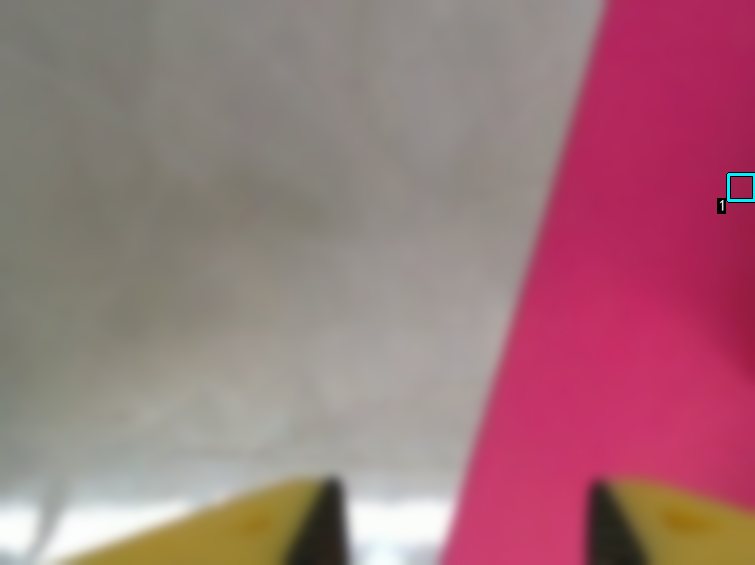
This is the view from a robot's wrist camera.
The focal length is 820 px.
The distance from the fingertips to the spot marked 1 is 9 cm.
